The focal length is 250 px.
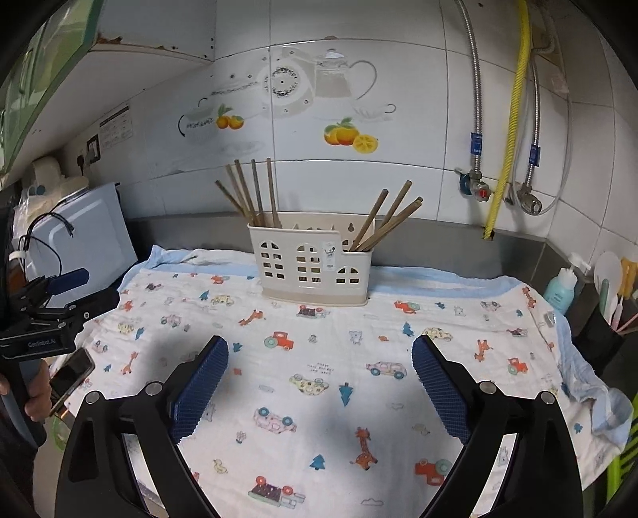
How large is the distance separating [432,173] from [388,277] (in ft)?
0.746

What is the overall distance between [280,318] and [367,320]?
14.4 cm

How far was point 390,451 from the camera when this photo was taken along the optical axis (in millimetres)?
210

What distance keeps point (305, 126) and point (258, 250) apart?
0.249m

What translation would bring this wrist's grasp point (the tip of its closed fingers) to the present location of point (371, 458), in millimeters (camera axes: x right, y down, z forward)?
(57, 168, 77)

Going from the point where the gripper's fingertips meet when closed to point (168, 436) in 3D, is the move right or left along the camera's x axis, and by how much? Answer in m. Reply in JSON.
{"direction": "left", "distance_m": 0.044}

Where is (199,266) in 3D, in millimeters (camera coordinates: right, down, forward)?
(-282, -11, 538)

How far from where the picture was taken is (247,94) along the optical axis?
14.80 inches

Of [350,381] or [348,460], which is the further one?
[350,381]

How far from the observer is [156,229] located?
55.8cm

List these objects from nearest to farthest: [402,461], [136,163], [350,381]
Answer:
[402,461] < [350,381] < [136,163]

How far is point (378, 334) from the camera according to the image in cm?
36.3

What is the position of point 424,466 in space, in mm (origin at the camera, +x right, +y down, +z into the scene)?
(116, 215, 187)

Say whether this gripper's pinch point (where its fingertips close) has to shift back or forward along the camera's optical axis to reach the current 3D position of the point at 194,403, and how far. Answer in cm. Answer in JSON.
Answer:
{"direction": "back", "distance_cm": 5.5}

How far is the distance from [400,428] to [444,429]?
0.056 metres

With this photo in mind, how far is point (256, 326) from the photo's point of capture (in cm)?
38.4

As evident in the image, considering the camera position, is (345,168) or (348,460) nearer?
(348,460)

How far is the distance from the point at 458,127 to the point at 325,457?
1.809ft

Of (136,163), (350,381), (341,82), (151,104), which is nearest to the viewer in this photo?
(350,381)

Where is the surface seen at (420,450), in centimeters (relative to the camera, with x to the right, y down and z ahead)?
(11.5, 20.3, 20.5)

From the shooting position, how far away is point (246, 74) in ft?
1.151

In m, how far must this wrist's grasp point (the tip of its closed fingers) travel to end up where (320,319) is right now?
0.268

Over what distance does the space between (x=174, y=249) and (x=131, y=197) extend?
229 mm

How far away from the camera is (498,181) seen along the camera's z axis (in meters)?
0.372

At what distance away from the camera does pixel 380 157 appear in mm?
414

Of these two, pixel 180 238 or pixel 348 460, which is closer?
pixel 348 460

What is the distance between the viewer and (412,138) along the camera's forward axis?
0.381 meters
